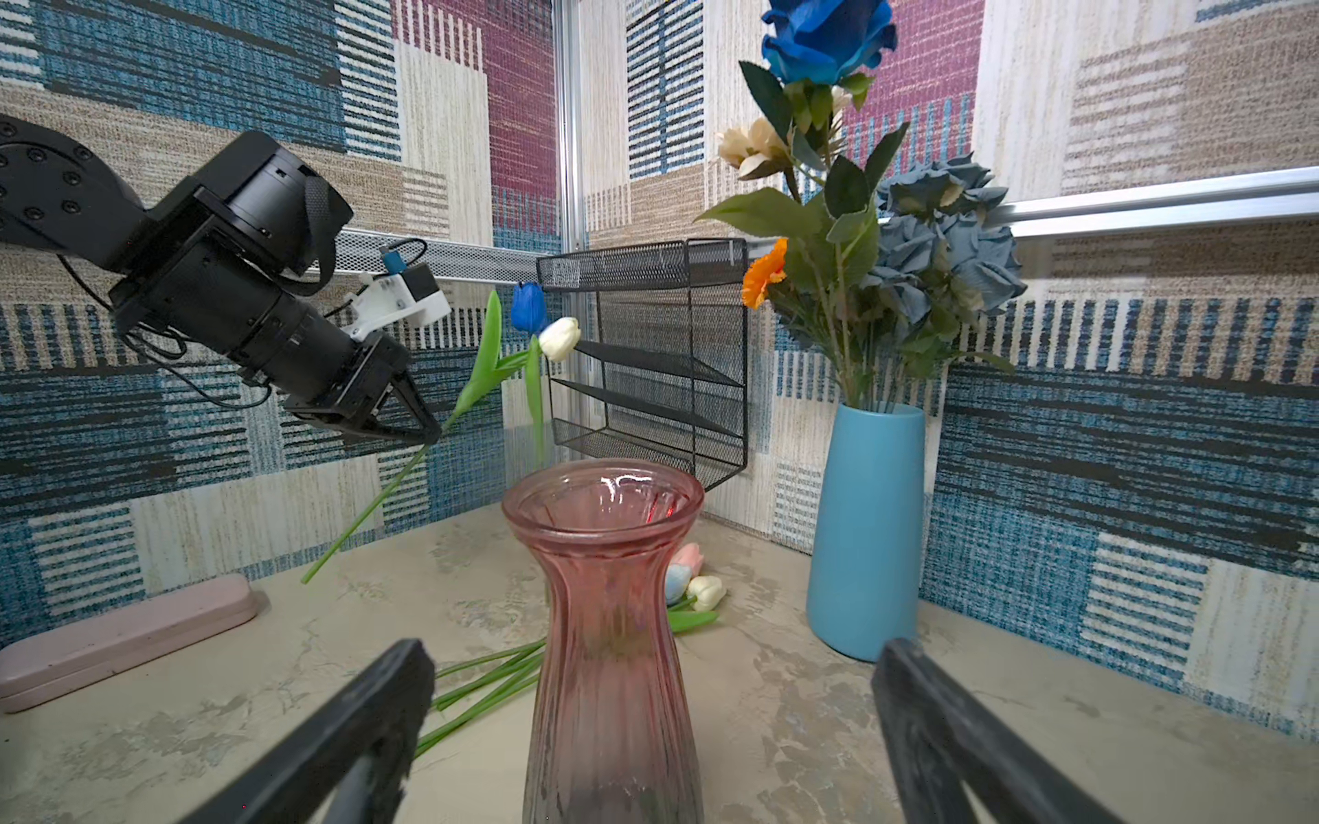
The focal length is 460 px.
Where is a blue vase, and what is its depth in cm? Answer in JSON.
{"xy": [872, 496], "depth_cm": 40.1}
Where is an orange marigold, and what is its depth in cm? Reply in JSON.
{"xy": [767, 270], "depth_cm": 44.8}
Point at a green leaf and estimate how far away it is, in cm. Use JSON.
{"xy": [762, 84], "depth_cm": 26.0}
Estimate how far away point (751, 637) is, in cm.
46.2
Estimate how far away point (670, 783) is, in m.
0.225
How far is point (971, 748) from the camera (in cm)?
6.8
